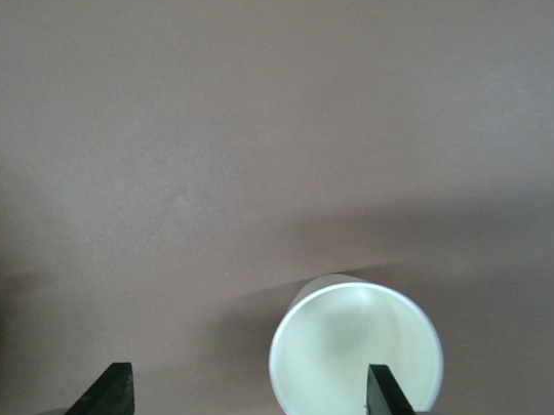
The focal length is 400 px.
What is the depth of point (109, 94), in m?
0.25
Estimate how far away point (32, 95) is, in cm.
25.5
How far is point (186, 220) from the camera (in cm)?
25.7
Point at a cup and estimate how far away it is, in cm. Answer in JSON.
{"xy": [344, 324], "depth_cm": 25.6}
